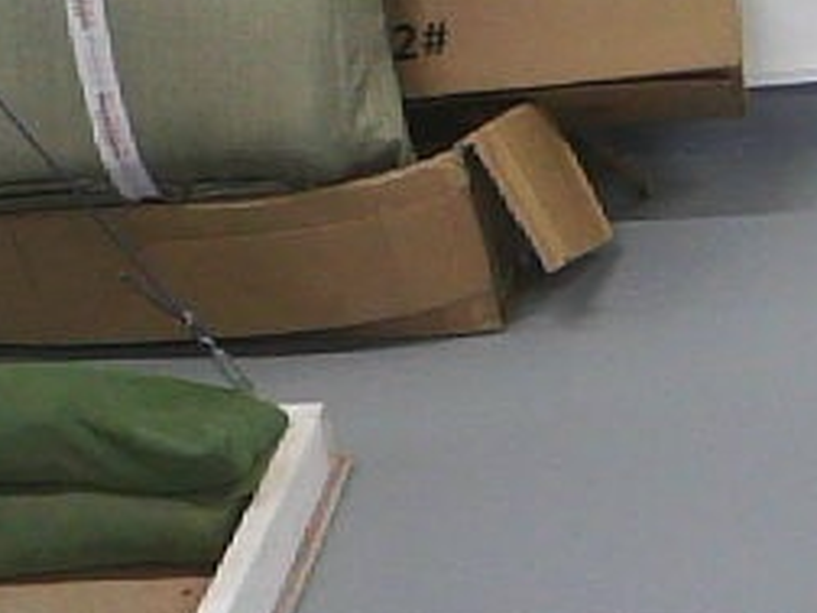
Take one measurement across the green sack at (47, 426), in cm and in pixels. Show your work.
Physical span: about 12.7 cm
Endpoints: (47, 364), (47, 484)
Apparent span = 484 - 364 = 120 px
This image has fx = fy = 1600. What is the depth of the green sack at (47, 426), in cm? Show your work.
Distance = focal length * physical span / apparent span = 1600 * 12.7 / 120 = 169.3 cm
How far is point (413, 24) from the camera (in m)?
2.181
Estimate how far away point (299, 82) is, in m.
1.902
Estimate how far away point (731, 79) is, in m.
2.129
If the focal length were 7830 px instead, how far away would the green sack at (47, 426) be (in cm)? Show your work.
Distance = focal length * physical span / apparent span = 7830 * 12.7 / 120 = 828.7 cm
